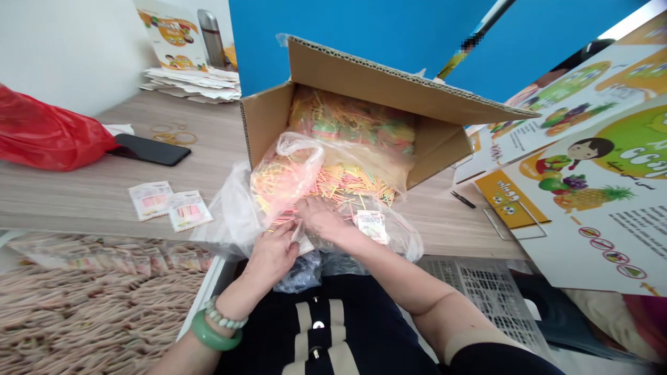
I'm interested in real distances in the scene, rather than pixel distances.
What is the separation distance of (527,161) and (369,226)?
0.624 metres

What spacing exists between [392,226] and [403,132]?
380 millimetres

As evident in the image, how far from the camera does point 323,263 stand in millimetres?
463

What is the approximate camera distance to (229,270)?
403 millimetres

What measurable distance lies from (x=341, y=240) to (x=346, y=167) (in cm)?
27.3

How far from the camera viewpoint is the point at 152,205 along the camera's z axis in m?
0.317

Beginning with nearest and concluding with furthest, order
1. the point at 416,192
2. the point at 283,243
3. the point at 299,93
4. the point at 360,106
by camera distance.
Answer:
the point at 283,243
the point at 299,93
the point at 360,106
the point at 416,192

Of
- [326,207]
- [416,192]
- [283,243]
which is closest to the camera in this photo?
[283,243]

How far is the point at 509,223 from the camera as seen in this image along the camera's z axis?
0.600 metres

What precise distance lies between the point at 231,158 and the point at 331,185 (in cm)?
28.9

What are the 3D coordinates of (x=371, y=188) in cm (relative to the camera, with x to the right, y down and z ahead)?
(11.2, 0.2, 49.0)

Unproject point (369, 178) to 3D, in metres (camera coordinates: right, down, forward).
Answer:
(0.103, -0.034, 0.486)

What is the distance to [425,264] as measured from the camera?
1.056 m

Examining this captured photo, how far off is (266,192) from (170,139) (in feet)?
1.079

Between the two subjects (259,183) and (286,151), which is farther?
(259,183)

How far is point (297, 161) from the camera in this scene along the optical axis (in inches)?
15.72

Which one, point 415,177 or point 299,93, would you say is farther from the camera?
point 415,177

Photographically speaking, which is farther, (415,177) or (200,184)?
(415,177)

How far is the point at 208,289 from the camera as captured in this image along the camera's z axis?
359 mm

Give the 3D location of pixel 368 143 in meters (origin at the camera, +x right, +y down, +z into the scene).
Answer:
(0.099, -0.165, 0.470)

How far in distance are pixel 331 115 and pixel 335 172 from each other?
0.191 metres

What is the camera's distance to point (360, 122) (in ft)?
1.476

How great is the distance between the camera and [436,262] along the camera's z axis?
3.238 ft
